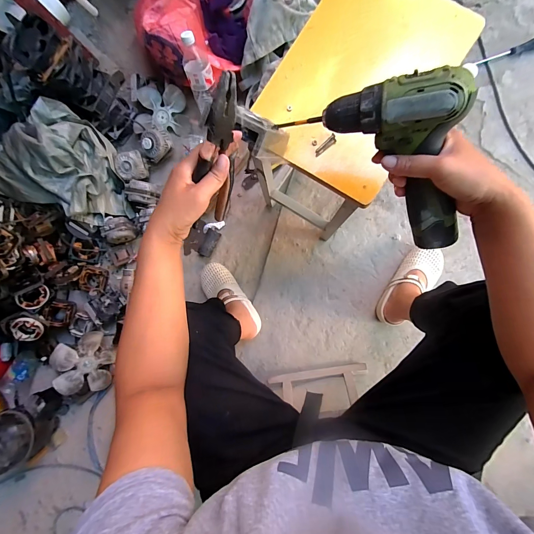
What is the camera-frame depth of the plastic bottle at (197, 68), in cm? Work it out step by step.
Opposite edges: (181, 32), (209, 109)
Physical size across the line of sight ≈ 22.4 cm
Size in pixels = √((209 − 181)² + (109 − 32)²) = 82 px
Focal length ≈ 290 px
Depth = focal length × physical size / size in pixels = 290 × 22.4 / 82 = 79.2 cm
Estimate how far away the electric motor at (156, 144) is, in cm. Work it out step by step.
Opposite edges: (155, 129), (155, 164)
Physical size across the line of sight ≈ 10.7 cm
Size in pixels = 164 − 129 = 35 px
Depth = focal length × physical size / size in pixels = 290 × 10.7 / 35 = 88.7 cm
